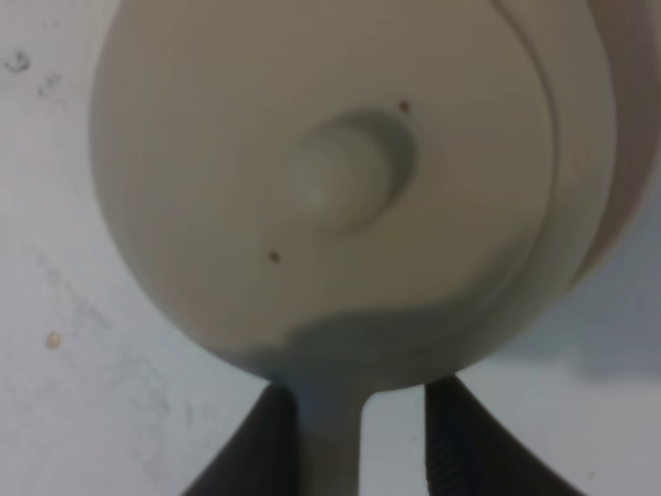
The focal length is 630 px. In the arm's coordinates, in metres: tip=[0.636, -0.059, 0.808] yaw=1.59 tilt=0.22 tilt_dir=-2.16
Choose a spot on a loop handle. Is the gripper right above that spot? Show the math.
Loop handle: at (328, 434)
Where the gripper would land: (345, 405)
Error right in the picture ≈ -0.001 m
Error up in the picture ≈ 0.002 m
Picture right, in the arm's axes = (cos(yaw), sin(yaw)) = (cos(1.59), sin(1.59)) = (-0.019, 1.000)
Picture up, in the arm's axes = (-sin(yaw), cos(yaw)) = (-1.000, -0.019)
Move = error right × picture right + error up × picture up = -0.001 × (-0.019, 1.000) + 0.002 × (-1.000, -0.019) = (-0.002, -0.001) m
Goal = tip + move = (0.636, -0.059) + (-0.002, -0.001) = (0.634, -0.060) m
Distance to move = √((-0.002)² + (-0.001)²) = 0.002 m
Lined up (within 0.02 m)? 0.002 < 0.02, so yes
